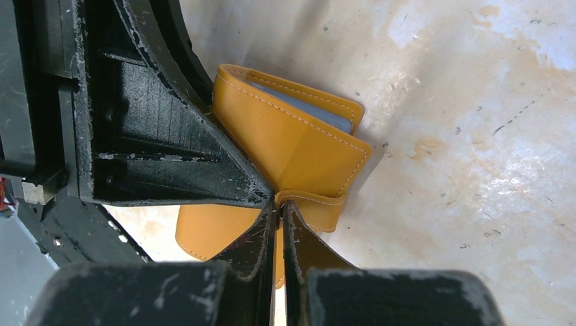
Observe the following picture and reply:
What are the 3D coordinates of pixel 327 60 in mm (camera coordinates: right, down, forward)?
(20, -53, 148)

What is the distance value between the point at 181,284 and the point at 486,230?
0.474 ft

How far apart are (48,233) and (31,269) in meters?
0.090

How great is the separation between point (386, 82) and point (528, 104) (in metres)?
0.056

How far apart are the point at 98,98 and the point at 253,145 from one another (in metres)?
0.062

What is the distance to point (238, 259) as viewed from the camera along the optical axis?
7.7 cm

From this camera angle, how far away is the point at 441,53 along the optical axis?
0.125m

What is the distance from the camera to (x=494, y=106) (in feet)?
0.397

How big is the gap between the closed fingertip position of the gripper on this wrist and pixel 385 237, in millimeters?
59

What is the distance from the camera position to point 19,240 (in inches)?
13.85

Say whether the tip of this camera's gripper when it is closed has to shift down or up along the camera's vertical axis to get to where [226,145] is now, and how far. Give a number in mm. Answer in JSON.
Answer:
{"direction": "up", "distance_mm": 29}

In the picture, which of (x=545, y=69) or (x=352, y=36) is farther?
(x=352, y=36)

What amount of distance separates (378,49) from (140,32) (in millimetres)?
99

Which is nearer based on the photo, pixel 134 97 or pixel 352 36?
pixel 134 97

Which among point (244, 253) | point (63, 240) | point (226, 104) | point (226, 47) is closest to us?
point (244, 253)

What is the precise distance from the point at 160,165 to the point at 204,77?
0.047 metres

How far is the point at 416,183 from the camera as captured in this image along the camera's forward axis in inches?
5.60

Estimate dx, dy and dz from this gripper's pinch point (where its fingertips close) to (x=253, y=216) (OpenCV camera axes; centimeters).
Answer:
(-1.4, 0.6, 0.2)

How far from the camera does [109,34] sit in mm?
99

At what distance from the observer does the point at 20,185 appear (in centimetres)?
10.3

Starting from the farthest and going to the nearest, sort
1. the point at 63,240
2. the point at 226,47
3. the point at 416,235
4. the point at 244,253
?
the point at 63,240 > the point at 226,47 > the point at 416,235 > the point at 244,253

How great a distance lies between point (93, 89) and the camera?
0.101 m

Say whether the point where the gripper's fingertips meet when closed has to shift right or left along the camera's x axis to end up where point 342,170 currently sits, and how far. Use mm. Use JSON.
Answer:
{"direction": "right", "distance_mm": 30}

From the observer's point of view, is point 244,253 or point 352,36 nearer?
point 244,253

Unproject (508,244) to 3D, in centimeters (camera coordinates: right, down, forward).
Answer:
(9.9, 3.6, 13.0)

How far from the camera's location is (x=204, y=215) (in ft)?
0.519

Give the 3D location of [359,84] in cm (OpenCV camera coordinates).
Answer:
(3.5, -3.9, 14.3)
